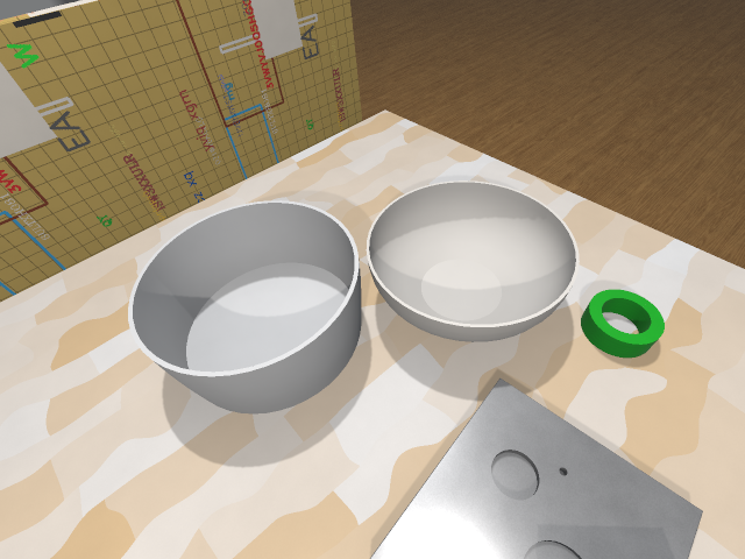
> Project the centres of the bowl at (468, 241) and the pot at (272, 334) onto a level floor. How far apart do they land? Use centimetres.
16
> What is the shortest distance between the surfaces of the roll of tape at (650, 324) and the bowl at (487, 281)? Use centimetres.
3
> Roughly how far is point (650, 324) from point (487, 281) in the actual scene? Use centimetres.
12
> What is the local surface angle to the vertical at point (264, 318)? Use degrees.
90
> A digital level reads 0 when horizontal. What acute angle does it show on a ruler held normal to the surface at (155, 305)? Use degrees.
4
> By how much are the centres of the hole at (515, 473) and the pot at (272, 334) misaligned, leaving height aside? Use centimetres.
21
